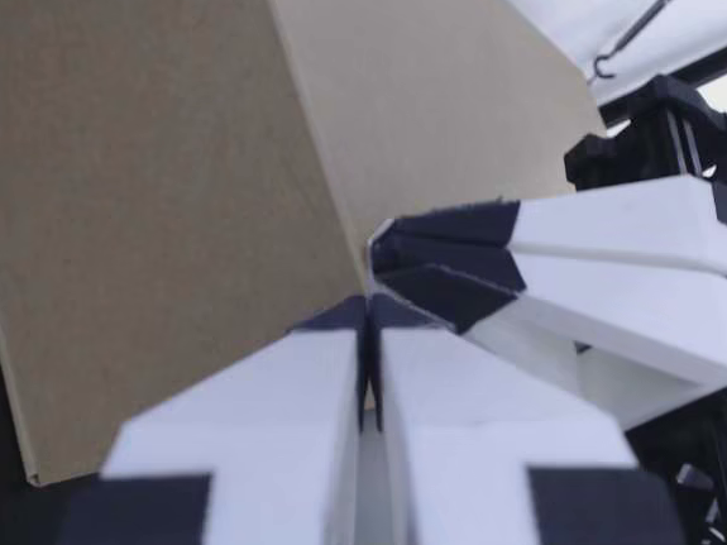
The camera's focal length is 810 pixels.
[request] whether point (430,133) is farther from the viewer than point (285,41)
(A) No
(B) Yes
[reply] B
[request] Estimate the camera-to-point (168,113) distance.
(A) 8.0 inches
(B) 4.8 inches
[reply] A
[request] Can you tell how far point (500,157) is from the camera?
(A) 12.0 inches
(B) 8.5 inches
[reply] A
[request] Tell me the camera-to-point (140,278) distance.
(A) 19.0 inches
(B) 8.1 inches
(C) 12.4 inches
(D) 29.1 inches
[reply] B
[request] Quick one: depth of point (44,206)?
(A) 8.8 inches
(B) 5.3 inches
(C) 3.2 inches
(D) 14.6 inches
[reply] A
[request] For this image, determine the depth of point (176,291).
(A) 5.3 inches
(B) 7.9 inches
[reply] B
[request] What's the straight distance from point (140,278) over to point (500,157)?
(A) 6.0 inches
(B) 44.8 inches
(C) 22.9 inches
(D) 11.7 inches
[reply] A
